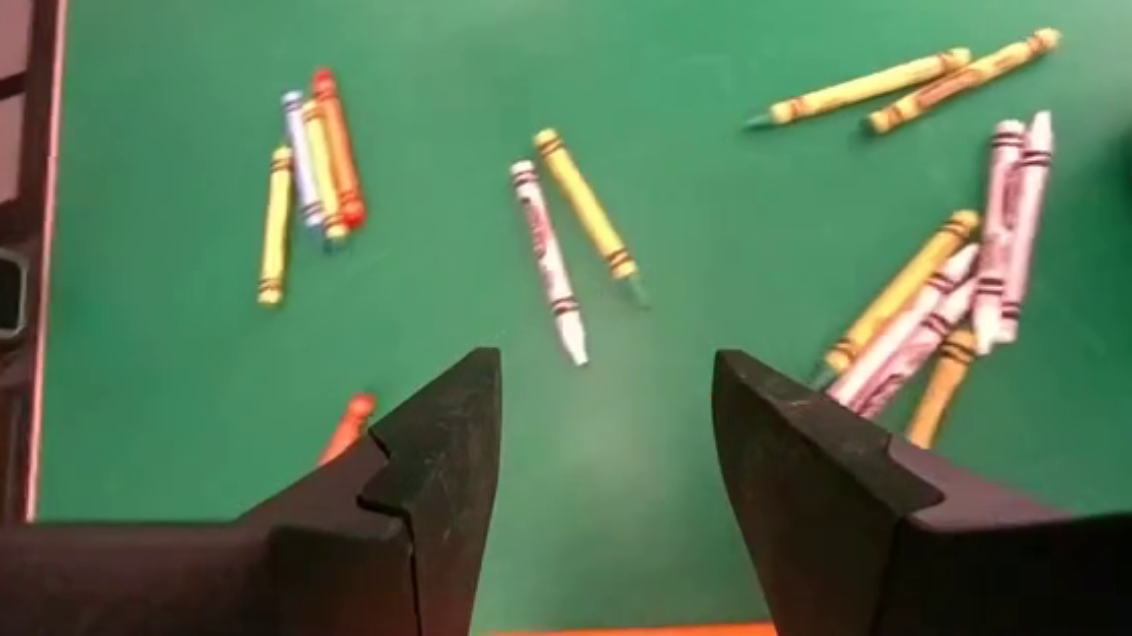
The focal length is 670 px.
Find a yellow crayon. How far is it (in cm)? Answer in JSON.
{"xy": [1017, 53], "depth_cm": 25.7}
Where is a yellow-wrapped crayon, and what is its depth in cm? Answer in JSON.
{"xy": [281, 169], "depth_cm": 31.7}
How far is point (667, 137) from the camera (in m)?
0.285
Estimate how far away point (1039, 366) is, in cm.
22.8
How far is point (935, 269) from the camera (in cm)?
23.9
